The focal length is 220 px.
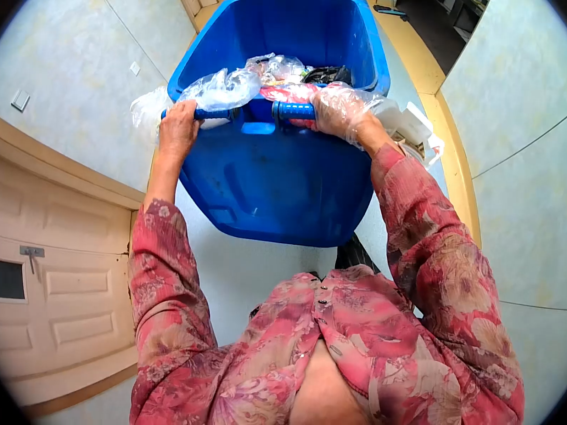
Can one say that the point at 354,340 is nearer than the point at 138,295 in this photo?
Yes

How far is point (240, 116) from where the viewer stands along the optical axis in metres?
0.395

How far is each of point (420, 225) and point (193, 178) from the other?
611 millimetres

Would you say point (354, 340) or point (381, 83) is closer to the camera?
point (354, 340)

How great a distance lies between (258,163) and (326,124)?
0.873 feet

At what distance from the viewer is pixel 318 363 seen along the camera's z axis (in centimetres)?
17.2

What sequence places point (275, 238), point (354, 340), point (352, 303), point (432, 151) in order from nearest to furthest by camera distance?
point (354, 340)
point (352, 303)
point (432, 151)
point (275, 238)

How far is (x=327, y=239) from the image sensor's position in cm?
86.7

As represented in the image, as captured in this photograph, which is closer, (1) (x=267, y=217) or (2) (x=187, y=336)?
(2) (x=187, y=336)

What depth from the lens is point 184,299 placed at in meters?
0.243

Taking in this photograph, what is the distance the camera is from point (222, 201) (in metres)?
0.758

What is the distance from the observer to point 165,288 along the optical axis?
0.737 feet

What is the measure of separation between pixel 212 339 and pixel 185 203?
115.1cm

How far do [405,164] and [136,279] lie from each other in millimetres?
374

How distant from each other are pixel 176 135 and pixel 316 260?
111.1 centimetres

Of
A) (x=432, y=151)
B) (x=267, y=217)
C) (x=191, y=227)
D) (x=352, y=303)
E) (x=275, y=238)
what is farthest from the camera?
(x=191, y=227)

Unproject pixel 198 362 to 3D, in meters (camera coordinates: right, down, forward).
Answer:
(-0.091, 0.159, 0.177)

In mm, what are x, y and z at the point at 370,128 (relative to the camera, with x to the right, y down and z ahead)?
(121, -116, 271)

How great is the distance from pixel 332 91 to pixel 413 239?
25.0 centimetres

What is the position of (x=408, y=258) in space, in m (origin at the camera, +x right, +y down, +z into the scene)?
(0.156, 0.059, 0.236)

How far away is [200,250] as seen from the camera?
1.359 metres

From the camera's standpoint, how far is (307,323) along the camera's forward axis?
0.233 metres

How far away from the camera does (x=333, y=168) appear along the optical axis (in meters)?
0.514
